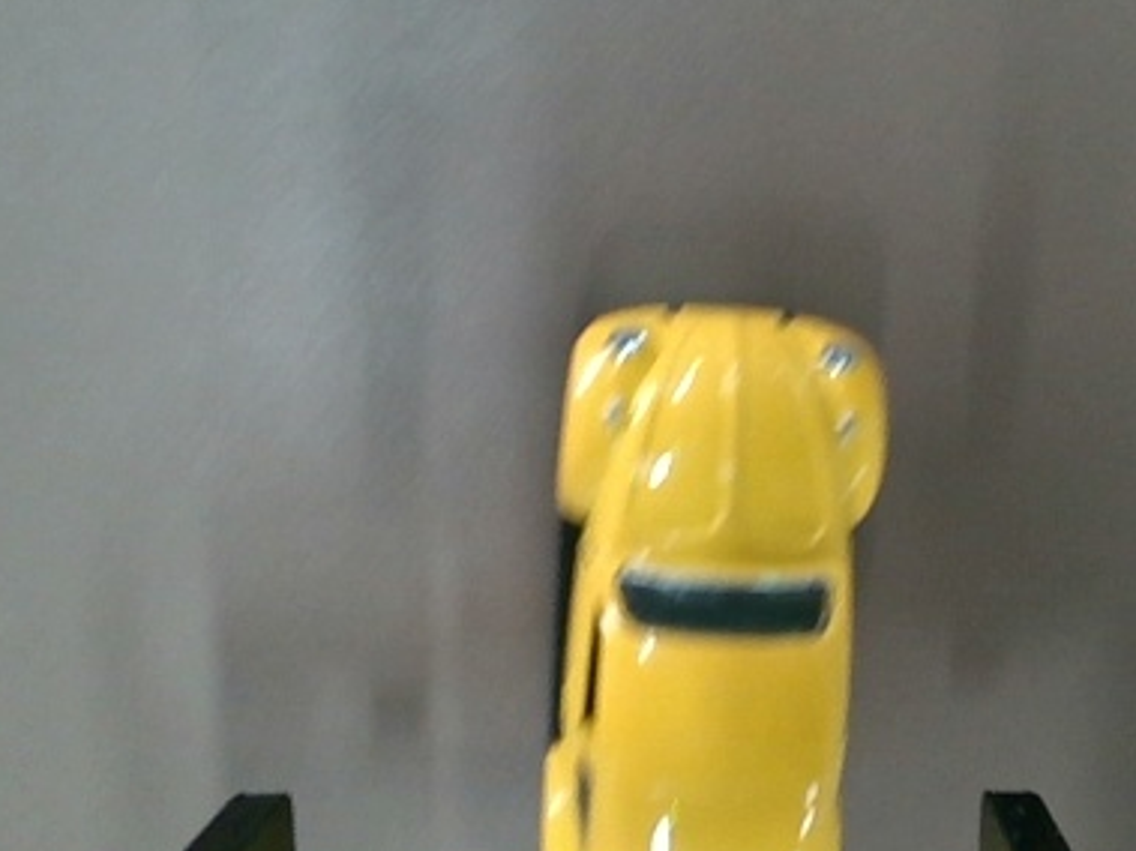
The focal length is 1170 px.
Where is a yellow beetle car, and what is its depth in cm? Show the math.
Pixel: (720, 444)
Edges: (558, 649), (849, 662)
Span in the image = sqrt((849 - 558)^2 + (662 - 649)^2) = 291 px
True span: about 4.2 cm
Distance = focal length * true span / span in the image = 1170 * 4.2 / 291 = 16.9 cm
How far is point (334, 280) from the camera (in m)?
0.175
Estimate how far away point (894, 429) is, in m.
0.189
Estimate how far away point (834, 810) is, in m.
0.169
